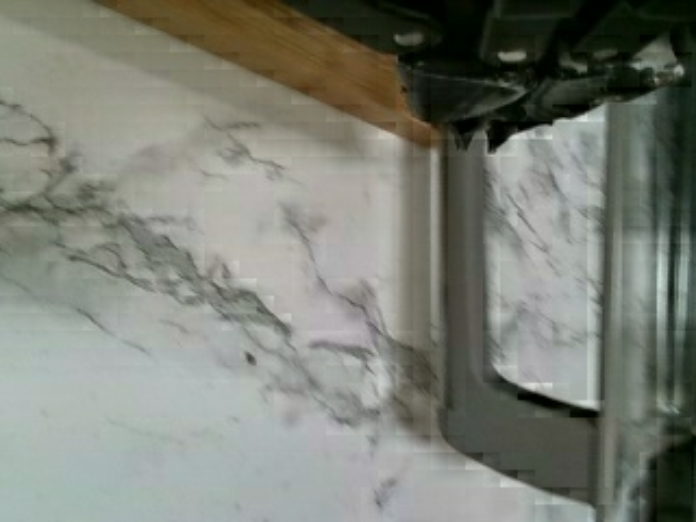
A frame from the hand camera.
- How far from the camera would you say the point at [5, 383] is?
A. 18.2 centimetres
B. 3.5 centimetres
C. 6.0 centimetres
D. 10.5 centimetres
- A
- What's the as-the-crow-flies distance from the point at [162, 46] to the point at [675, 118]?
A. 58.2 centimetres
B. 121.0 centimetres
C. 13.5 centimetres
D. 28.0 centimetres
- D
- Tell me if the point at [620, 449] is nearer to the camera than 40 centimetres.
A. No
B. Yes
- B
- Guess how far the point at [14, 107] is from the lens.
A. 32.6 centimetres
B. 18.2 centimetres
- B
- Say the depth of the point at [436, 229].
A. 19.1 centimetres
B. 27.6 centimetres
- B
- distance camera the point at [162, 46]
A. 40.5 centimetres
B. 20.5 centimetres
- B
